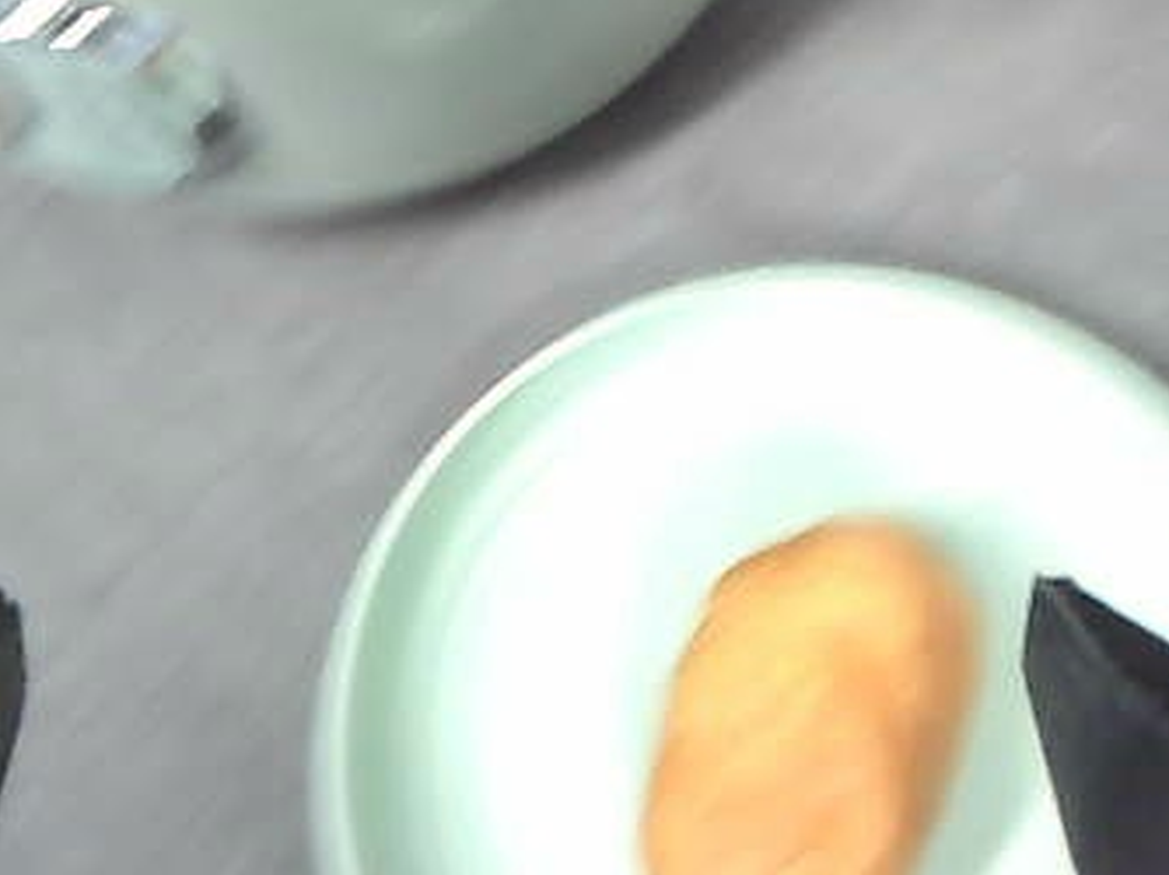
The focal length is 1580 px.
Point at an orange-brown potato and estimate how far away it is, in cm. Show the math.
Pixel: (820, 701)
Endpoints: (669, 709), (942, 787)
Apparent size = √((942 − 669)² + (787 − 709)²) = 284 px
Physical size ≈ 5.1 cm
Distance = focal length × physical size / apparent size = 1580 × 5.1 / 284 = 28.4 cm
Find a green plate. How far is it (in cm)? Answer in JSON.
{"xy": [540, 568], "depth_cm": 35.4}
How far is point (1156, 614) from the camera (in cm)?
32.6
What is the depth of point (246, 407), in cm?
39.4
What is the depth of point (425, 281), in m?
0.398
